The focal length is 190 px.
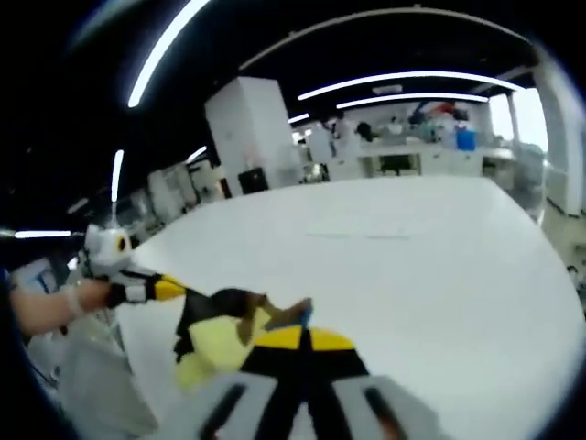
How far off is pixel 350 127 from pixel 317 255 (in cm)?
409.2

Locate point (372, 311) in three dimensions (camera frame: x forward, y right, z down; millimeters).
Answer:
(261, 107, 113)

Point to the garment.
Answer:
[215, 354]

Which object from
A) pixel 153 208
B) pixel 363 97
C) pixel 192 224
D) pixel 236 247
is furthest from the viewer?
pixel 363 97

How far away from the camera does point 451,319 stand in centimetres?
19.1

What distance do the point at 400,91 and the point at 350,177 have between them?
15.828 feet

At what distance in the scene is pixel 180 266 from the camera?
589mm

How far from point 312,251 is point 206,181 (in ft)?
18.419

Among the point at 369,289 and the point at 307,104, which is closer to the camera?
the point at 369,289

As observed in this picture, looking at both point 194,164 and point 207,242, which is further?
point 194,164

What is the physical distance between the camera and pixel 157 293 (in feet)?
0.708

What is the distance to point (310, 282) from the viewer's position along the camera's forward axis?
362 mm

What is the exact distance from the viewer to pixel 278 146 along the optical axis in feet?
9.395

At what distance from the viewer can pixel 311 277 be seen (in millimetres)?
375

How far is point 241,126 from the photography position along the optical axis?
2.470 meters

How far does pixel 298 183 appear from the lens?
3.145m

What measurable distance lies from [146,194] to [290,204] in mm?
5423

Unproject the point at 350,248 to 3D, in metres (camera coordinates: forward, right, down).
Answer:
(0.429, 0.112, 0.029)
